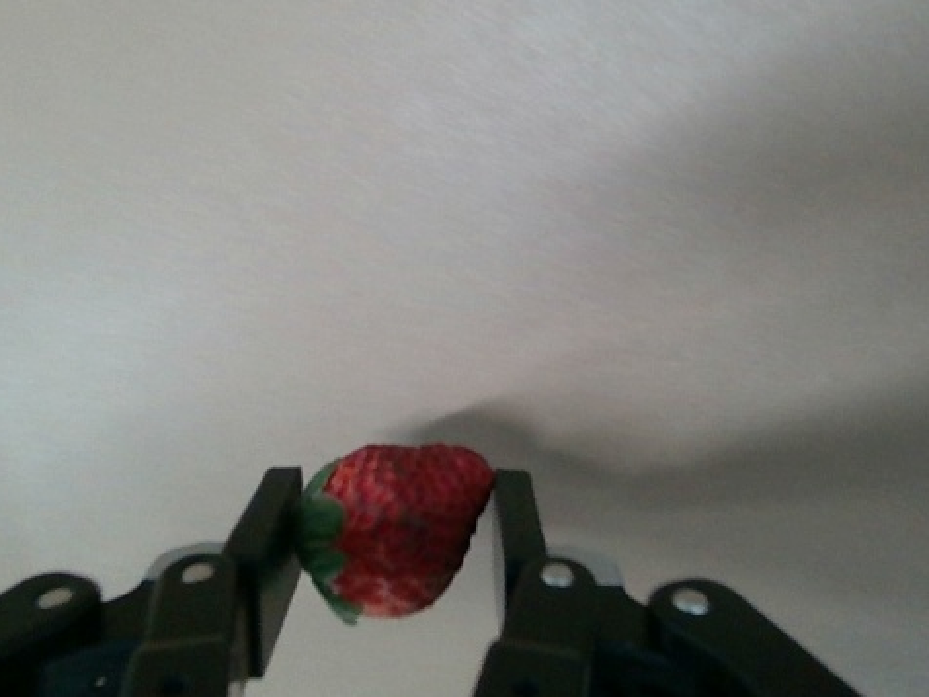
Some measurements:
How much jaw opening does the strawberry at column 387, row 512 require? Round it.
0.03 metres.
